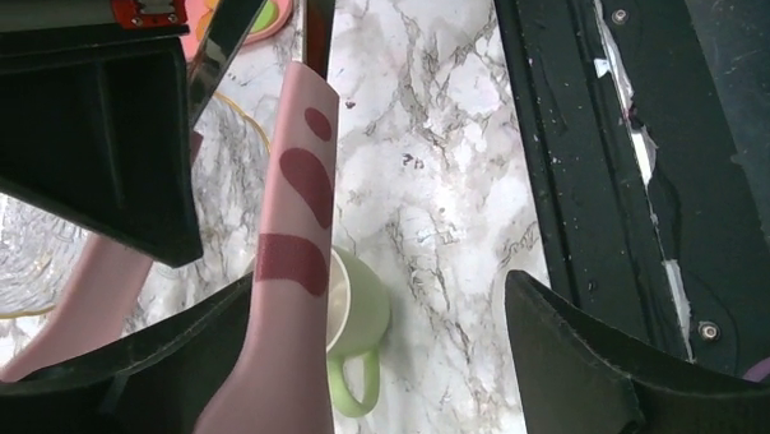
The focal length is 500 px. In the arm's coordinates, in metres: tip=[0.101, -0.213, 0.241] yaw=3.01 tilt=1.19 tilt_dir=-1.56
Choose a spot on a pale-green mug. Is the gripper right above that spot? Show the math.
Pale-green mug: pixel (358, 295)
Going straight down, the gripper lands at: (389, 282)
Error right in the image ≈ -0.075 m
Error up in the image ≈ 0.020 m (as if seen from straight overhead; perspective puts the point's pixel below the landing spot)
Image right, in the arm's axes = (cos(yaw), sin(yaw)) = (cos(3.01), sin(3.01)) = (-0.991, 0.131)
Image up, in the arm's axes = (-sin(yaw), cos(yaw)) = (-0.131, -0.991)
Move = error right · image right + error up · image up = -0.075 · (-0.991, 0.131) + 0.020 · (-0.131, -0.991) = (0.072, -0.030) m
Target = tip + move = (0.101, -0.213) + (0.072, -0.030) = (0.173, -0.243) m
Length of the move = √(0.072² + (-0.030)²) = 0.078 m
Lined up (within 0.02 m)? 0.078 ≥ 0.02, so no
